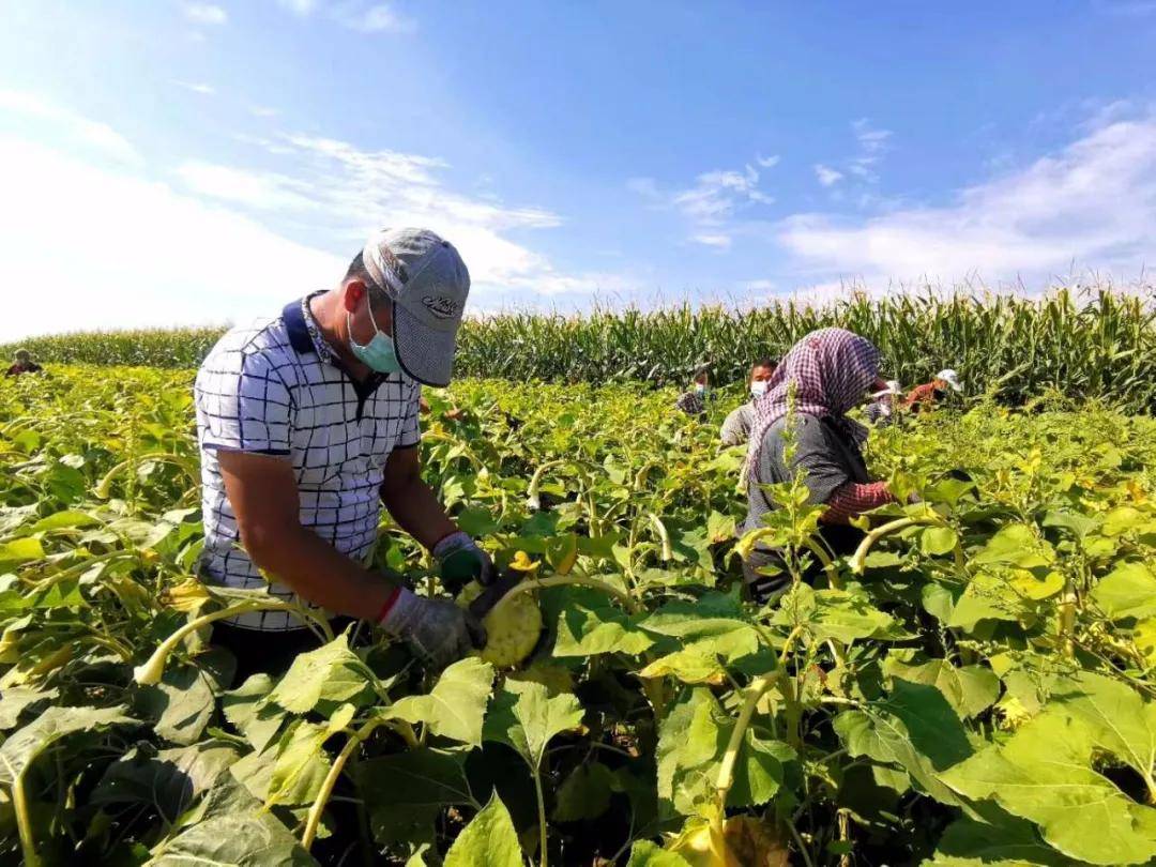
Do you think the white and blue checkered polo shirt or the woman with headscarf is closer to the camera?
white and blue checkered polo shirt
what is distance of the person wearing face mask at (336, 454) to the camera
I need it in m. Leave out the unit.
1.67
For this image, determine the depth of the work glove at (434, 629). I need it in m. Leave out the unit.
1.39
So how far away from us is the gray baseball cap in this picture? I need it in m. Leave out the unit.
1.58
